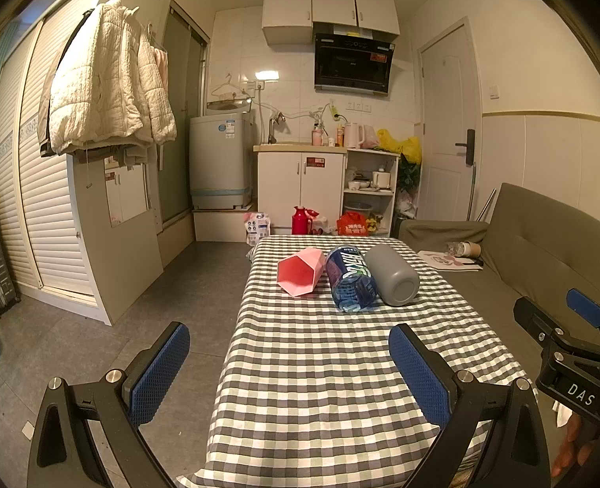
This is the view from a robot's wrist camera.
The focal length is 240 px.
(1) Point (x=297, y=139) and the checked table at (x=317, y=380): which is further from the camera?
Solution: Point (x=297, y=139).
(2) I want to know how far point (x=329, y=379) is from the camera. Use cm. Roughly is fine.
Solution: Approximately 23 cm.
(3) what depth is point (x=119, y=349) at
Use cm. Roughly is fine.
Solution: Approximately 77 cm.
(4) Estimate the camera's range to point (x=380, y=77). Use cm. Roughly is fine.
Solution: Approximately 185 cm.
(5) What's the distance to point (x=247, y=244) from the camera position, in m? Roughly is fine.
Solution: Approximately 2.01 m.
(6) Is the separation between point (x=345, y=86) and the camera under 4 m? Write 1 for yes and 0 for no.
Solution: 1
